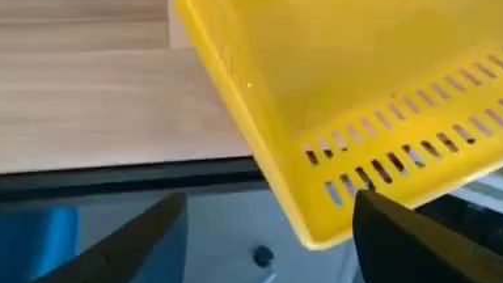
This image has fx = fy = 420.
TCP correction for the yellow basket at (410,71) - 74 millimetres to the right, then 14 millimetres up
